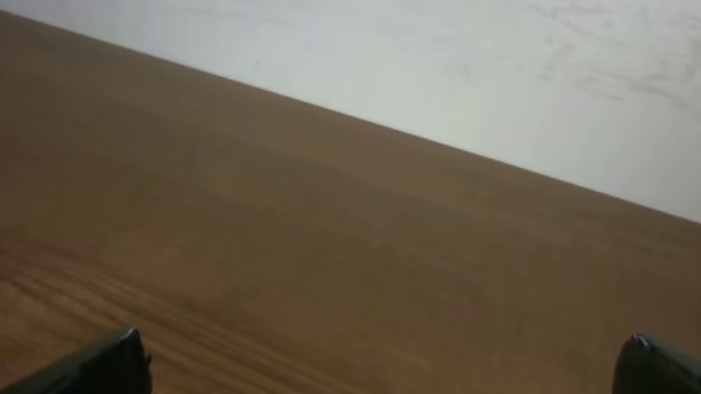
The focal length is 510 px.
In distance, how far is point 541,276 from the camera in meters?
0.429

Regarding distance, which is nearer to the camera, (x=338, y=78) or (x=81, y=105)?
(x=81, y=105)

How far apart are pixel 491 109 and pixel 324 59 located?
8.50 inches

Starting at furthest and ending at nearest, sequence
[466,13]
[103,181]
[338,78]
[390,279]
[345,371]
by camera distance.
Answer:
[338,78] → [466,13] → [103,181] → [390,279] → [345,371]

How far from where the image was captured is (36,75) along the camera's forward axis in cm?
59.7

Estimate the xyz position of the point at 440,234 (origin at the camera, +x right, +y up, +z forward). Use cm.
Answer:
(8.3, -3.4, 46.0)

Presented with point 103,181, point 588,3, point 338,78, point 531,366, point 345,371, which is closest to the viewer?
point 345,371

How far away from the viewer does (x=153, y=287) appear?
348 millimetres

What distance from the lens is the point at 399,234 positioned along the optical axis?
17.67 inches

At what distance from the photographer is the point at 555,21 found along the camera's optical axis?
0.521 meters

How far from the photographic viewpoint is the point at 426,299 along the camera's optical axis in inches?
14.97

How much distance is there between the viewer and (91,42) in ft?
2.354

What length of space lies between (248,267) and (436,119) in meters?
0.335

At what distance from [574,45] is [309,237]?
35.5 centimetres

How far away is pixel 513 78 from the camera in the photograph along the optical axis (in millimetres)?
564

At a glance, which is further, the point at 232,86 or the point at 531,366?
the point at 232,86

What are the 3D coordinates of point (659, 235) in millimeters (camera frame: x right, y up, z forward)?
(334, -42, 525)

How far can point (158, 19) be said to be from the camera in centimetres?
68.6

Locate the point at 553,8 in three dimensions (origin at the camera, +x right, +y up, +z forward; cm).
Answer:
(21.8, 20.1, 51.6)

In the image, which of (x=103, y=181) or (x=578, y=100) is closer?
(x=103, y=181)

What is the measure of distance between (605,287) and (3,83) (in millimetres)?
649

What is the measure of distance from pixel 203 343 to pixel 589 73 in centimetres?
47.1

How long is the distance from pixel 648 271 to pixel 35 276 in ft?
1.641
